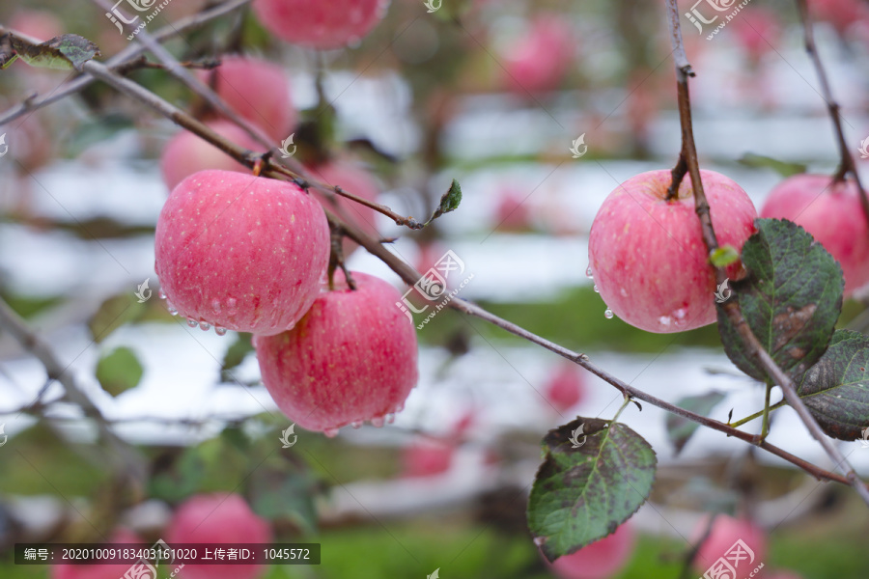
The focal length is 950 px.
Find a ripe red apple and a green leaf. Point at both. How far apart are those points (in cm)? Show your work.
Ripe red apple: pixel (241, 252), depth ≈ 44.5 cm
Green leaf: pixel (784, 298), depth ≈ 43.9 cm
Offset across the image ≈ 25.2 cm
Depth offset = 44.5 - 43.9 = 0.6 cm
Distance = √(offset across the image² + depth offset²) = √(25.2² + 0.6²) = 25.2 cm
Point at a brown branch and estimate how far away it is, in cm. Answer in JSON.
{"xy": [415, 275], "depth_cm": 45.6}
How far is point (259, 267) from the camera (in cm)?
44.5
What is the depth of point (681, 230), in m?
0.444
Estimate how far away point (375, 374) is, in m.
0.500
